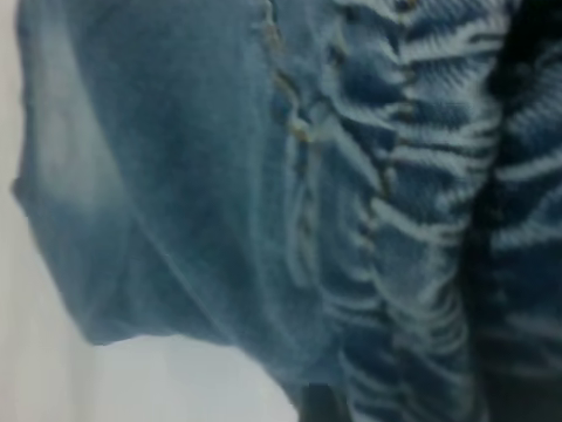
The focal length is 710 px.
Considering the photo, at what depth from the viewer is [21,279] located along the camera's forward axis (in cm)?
68.1

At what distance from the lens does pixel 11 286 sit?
723 mm

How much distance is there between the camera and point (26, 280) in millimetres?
660

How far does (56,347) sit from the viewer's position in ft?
1.907

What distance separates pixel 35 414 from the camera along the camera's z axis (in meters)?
0.671

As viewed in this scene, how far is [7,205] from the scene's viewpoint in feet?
2.328

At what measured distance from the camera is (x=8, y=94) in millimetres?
652

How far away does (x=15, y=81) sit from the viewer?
0.620 metres
